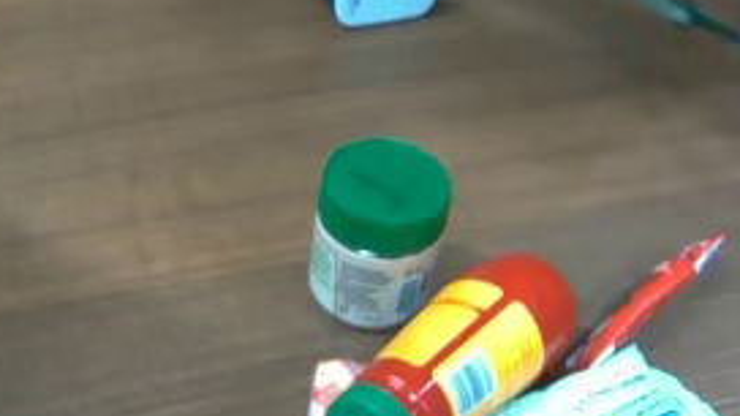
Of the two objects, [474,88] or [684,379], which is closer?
[684,379]

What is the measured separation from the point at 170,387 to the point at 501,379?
165 millimetres

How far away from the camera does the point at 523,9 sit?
75.8cm

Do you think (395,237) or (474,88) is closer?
(395,237)

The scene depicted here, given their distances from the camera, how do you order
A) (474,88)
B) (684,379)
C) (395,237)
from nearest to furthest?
(395,237) < (684,379) < (474,88)

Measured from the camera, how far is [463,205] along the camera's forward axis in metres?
0.574

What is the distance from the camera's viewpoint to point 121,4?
0.710 metres

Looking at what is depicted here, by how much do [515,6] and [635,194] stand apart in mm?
230

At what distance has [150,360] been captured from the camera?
1.498ft

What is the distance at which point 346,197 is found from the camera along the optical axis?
1.457ft

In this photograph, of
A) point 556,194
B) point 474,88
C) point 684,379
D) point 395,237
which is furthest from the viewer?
point 474,88

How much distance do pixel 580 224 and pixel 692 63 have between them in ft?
0.732

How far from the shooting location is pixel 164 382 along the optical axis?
1.468ft

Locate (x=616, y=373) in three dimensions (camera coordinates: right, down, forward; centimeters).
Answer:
(11.5, 7.9, 44.9)

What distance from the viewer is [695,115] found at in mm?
672

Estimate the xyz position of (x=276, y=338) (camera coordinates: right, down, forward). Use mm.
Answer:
(-52, 71, 478)

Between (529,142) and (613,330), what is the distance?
186 mm

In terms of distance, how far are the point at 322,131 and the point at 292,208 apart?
8.0 cm

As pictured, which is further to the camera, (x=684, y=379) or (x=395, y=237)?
(x=684, y=379)

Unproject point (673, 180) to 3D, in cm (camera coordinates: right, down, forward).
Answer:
(19.3, -1.8, 61.4)

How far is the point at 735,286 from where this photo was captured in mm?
548

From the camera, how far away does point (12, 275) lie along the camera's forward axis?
487 mm

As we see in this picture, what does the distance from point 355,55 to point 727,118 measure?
10.56 inches
